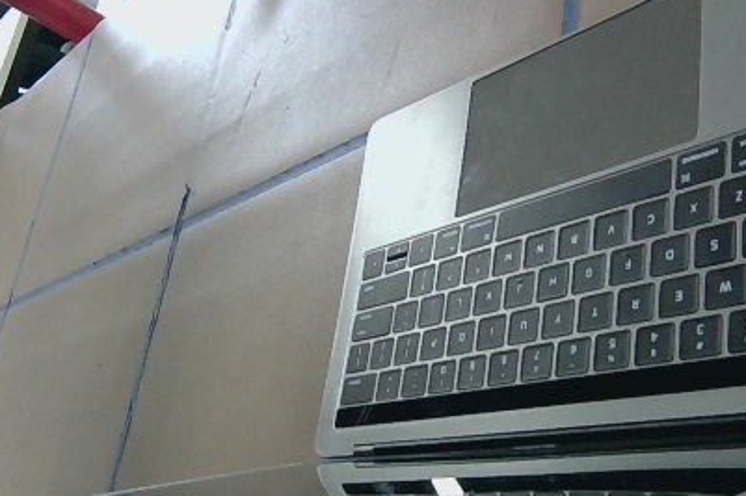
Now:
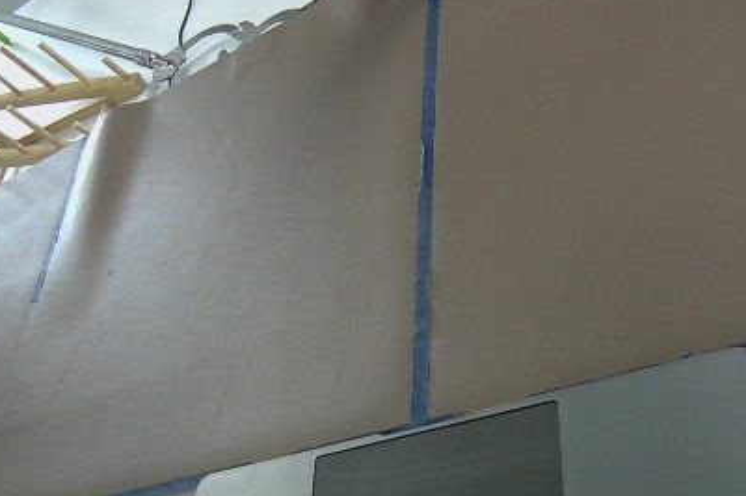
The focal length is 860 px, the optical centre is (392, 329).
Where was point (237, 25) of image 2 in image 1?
out of view
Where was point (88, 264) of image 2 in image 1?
out of view
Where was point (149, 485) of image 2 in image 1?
[330, 148]
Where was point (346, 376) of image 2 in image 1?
[502, 14]
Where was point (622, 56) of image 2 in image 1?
out of view
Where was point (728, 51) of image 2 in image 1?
out of view
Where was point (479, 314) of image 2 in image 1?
out of view
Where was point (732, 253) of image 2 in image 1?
out of view
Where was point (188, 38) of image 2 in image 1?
out of view
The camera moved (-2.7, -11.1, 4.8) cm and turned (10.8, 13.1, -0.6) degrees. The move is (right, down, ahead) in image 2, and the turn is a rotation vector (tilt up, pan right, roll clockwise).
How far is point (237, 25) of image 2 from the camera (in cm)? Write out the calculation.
Same point in image 1: out of view, so can't triangulate
Depth by eye ~ 98.6 cm
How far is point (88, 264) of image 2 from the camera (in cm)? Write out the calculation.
Same point in image 1: out of view, so can't triangulate
Depth by eye ~ 71.3 cm
